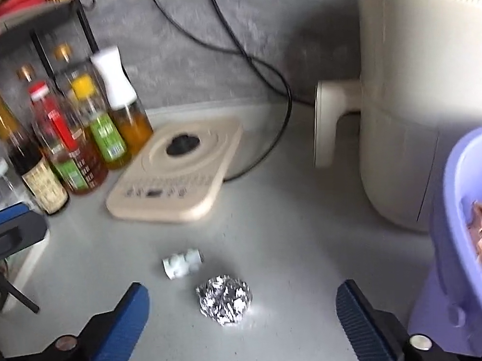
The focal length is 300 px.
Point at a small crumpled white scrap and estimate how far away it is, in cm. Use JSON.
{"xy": [183, 262], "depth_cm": 30.1}
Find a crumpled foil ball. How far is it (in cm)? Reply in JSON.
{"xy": [225, 300], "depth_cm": 24.7}
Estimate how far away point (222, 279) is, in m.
0.26
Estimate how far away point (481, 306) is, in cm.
7.8
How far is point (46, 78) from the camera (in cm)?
49.4
